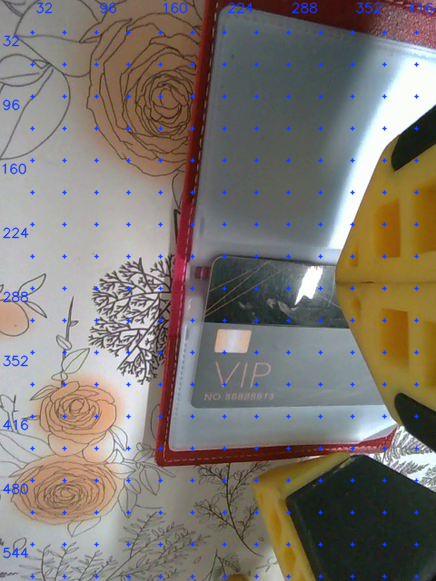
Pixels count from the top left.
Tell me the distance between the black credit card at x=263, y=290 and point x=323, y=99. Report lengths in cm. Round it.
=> approx 6 centimetres
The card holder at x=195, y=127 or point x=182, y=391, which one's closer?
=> Pretty sure it's the card holder at x=195, y=127.
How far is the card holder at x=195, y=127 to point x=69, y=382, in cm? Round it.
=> About 9 centimetres.
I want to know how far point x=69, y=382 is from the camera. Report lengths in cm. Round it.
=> Looks like 12 centimetres.
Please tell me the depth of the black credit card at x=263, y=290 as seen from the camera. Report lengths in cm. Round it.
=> Roughly 11 centimetres.
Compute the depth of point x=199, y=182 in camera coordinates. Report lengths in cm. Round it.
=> Maybe 10 centimetres.
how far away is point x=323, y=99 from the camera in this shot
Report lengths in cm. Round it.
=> Roughly 9 centimetres.
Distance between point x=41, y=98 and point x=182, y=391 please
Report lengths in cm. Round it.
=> My estimate is 9 centimetres.
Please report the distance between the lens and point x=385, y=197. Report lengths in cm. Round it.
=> That's 7 centimetres.
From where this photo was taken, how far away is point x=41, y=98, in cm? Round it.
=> Maybe 8 centimetres.
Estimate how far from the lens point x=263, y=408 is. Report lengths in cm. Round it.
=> Depth: 13 centimetres.
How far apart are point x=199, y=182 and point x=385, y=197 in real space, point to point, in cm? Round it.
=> Roughly 5 centimetres.
